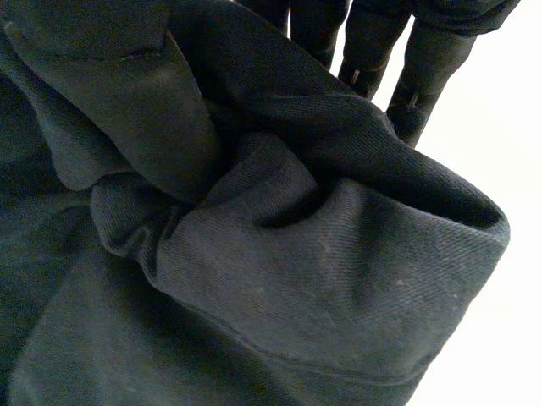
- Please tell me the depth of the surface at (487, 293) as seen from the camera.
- 0.483 m
